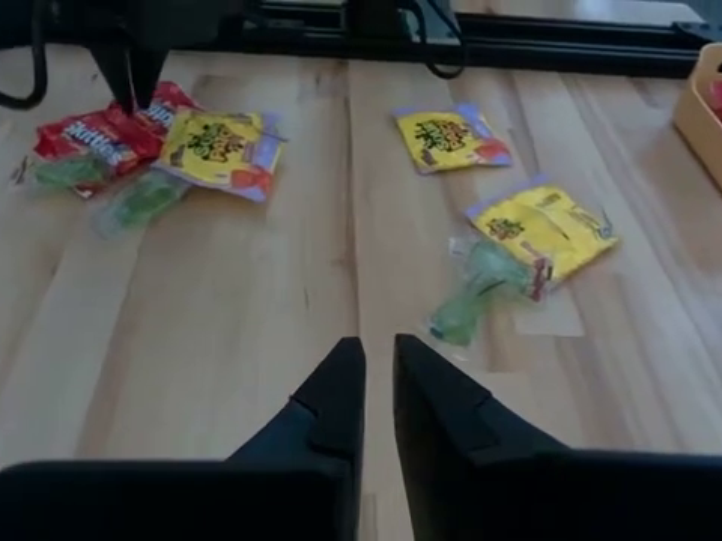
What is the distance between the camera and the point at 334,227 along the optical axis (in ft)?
1.084

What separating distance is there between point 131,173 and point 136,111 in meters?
0.060

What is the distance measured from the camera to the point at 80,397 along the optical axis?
23.5cm

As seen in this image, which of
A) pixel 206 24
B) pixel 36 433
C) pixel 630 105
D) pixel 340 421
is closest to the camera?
pixel 340 421

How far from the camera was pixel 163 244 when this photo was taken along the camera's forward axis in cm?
30.3

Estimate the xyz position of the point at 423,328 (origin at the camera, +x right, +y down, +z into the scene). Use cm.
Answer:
(3.5, 3.4, 28.8)

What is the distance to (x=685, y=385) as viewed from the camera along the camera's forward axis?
0.285m

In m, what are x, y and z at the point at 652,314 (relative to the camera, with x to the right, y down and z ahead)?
(0.178, 0.027, 0.315)

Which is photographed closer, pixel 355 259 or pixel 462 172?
pixel 355 259

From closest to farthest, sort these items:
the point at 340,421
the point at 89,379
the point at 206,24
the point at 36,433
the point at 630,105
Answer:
1. the point at 340,421
2. the point at 36,433
3. the point at 89,379
4. the point at 206,24
5. the point at 630,105

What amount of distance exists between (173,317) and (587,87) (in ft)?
1.429

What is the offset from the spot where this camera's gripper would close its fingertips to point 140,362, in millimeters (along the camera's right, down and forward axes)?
(-119, 30, 141)

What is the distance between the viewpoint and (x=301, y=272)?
0.993ft

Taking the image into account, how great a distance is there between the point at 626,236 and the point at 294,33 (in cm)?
33.6

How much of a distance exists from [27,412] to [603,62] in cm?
55.7

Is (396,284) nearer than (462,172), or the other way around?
(396,284)

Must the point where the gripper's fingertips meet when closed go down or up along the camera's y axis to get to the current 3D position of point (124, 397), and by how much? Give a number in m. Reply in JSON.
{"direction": "down", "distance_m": 0.045}

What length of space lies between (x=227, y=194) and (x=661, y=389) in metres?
0.290

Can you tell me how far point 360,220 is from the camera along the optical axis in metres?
0.337

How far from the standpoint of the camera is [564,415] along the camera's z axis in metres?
0.264

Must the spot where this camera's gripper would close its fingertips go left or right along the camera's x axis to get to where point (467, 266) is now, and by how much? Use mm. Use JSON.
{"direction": "right", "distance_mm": 62}

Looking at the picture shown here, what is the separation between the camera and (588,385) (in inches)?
10.94

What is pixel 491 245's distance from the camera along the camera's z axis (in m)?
0.309

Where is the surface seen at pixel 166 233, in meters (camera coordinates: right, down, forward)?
(-0.127, -0.024, 0.309)

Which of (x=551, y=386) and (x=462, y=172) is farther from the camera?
(x=462, y=172)

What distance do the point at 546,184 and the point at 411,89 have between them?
15.3 cm

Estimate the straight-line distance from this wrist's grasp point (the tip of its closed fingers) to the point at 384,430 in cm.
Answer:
15.0
